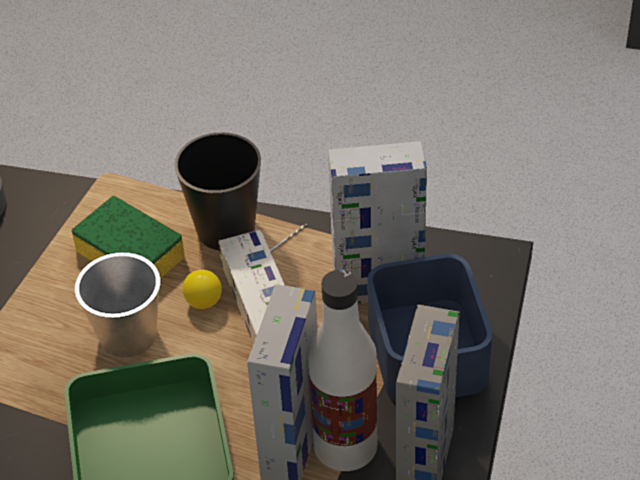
(1) I need the actual distance from the point at (163, 174) to the box at pixel (426, 395), not the on-screen one. Answer in m. A rough figure will do.
Solution: around 1.5 m
(2) Is the distance from the camera to the cup at pixel (120, 294) smaller than the distance from the camera to the box at pixel (426, 395)? Yes or no?
Solution: no
(3) Camera distance of the point at (448, 429)? Answer in m. A rough figure will do.
Solution: around 1.4 m
